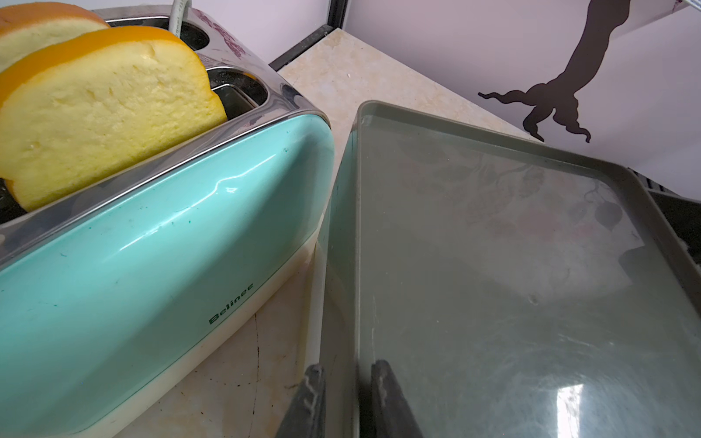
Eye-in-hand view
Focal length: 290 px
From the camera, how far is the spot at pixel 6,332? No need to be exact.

roughly 10 centimetres

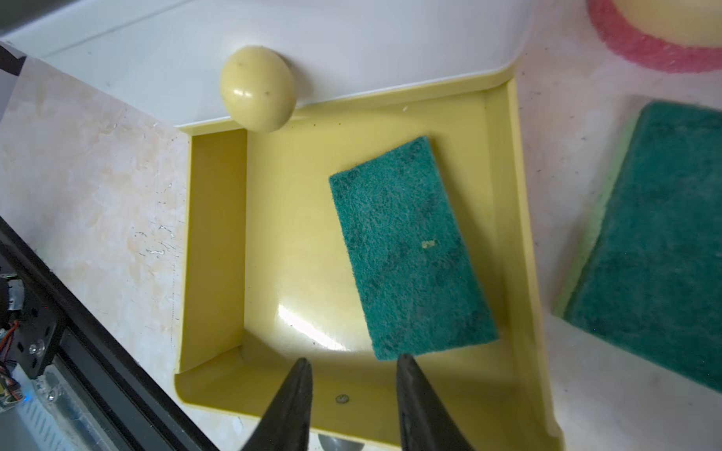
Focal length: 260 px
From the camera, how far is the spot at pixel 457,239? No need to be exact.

roughly 15 centimetres

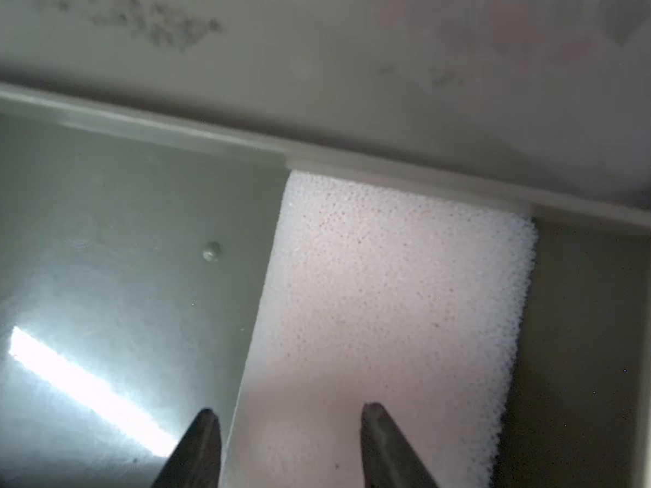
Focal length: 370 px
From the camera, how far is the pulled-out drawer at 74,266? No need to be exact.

roughly 12 centimetres

